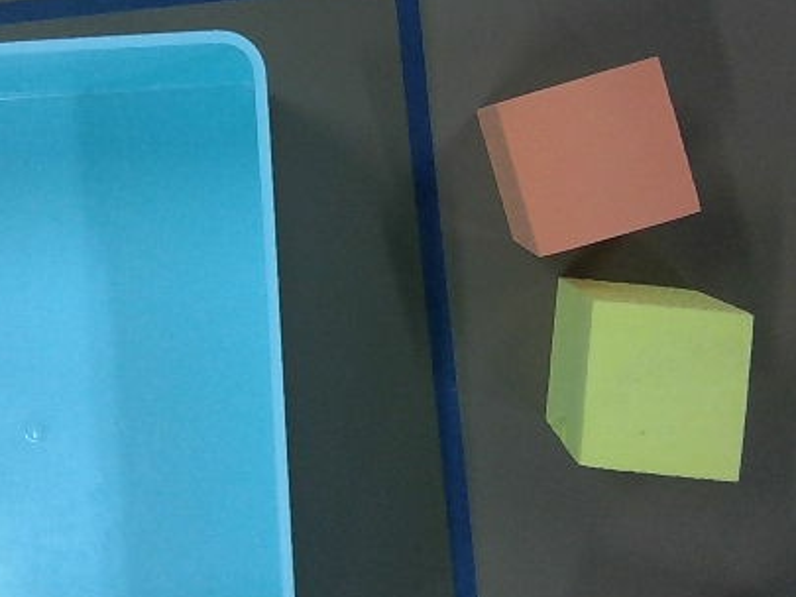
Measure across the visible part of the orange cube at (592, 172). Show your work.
True span: about 6.2 cm
Opposite edges: (567, 82), (612, 239)
Span in the image = sqrt((612 - 567)^2 + (239 - 82)^2) = 163 px
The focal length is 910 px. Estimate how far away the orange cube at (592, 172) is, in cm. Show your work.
Distance = focal length * true span / span in the image = 910 * 6.2 / 163 = 34.6 cm
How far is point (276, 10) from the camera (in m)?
0.405
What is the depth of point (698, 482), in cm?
40.7
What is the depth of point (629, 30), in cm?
39.8
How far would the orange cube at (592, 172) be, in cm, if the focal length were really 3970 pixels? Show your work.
Distance = focal length * true span / span in the image = 3970 * 6.2 / 163 = 151.0 cm
